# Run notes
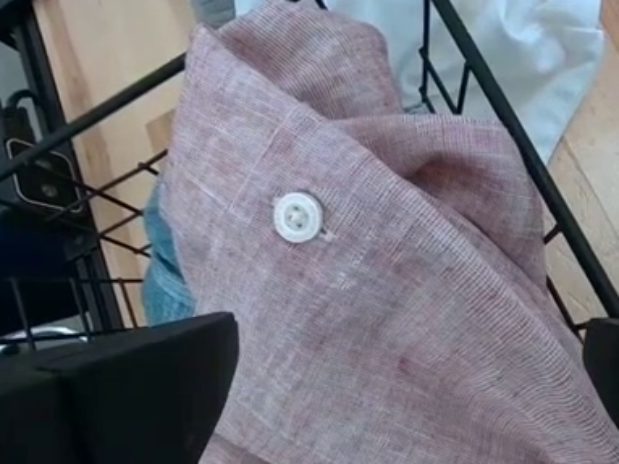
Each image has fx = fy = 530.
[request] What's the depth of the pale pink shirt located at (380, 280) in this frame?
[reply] It's about 13.4 centimeters away.
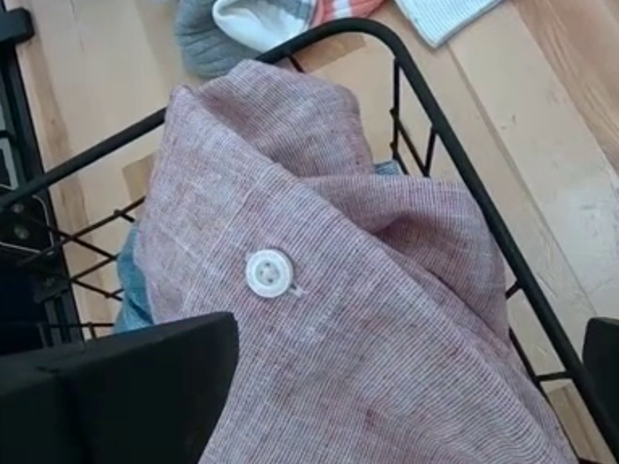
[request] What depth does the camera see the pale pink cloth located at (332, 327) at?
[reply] It's roughly 14.0 centimeters from the lens.
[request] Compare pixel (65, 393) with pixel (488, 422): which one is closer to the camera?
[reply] Pixel (65, 393) is in front.
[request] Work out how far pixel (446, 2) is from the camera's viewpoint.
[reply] Pixel (446, 2) sits about 31.7 centimeters away.
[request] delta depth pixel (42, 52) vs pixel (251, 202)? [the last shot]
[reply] About 26.3 centimeters further away.
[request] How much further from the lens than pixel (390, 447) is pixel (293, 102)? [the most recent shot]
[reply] It's 3.3 centimeters deeper.
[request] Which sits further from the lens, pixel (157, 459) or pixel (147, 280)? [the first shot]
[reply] Pixel (147, 280), by depth.
